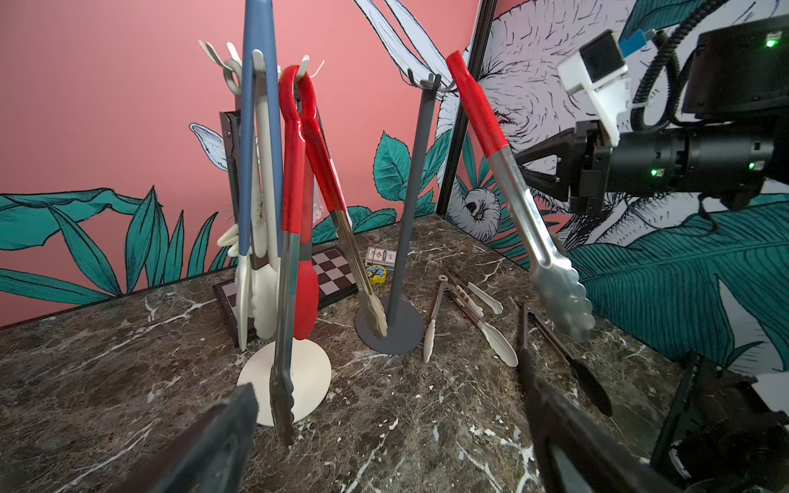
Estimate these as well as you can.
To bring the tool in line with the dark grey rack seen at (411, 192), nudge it right.
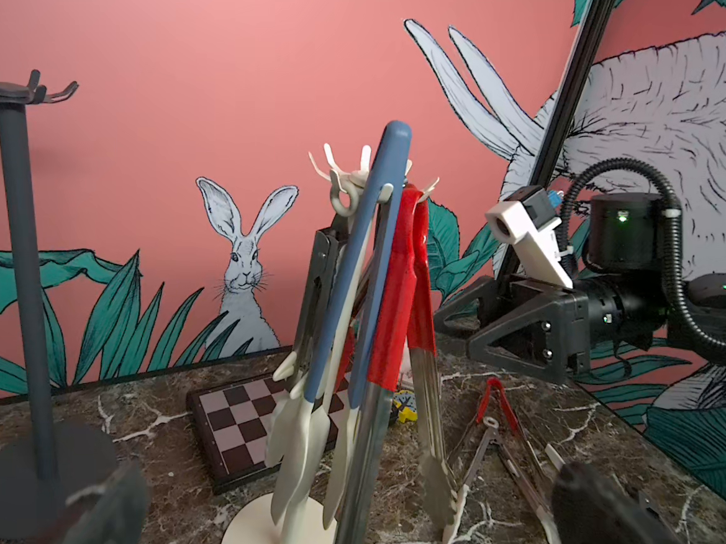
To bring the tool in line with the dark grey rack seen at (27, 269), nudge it left.
